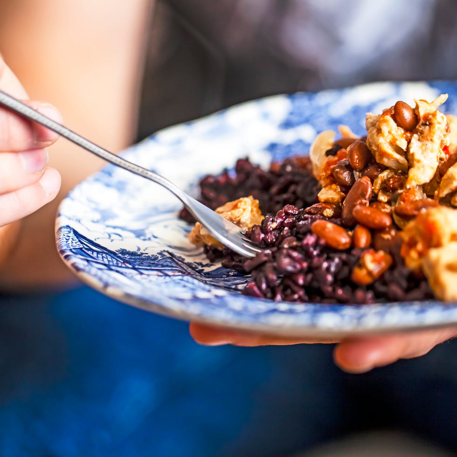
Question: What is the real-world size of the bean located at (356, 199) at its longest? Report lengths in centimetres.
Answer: Measured along its longest side, the bean located at (356, 199) is about 1.9 centimetres.

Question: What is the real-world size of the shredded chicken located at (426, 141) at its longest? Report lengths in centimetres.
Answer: Measured along its longest side, the shredded chicken located at (426, 141) is about 3.3 centimetres.

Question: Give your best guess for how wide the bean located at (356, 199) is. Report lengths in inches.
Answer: In reality, the bean located at (356, 199) is 0.3 inches wide.

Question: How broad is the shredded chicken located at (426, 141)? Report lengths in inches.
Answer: The physical width of the shredded chicken located at (426, 141) comes out to 0.5 inches.

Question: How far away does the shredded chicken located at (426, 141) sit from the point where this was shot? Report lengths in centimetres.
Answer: From where the picture was taken, the shredded chicken located at (426, 141) is about 26.7 centimetres away.

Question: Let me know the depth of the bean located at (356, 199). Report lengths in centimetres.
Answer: The bean located at (356, 199) appears at a camera distance of 26.3 centimetres.

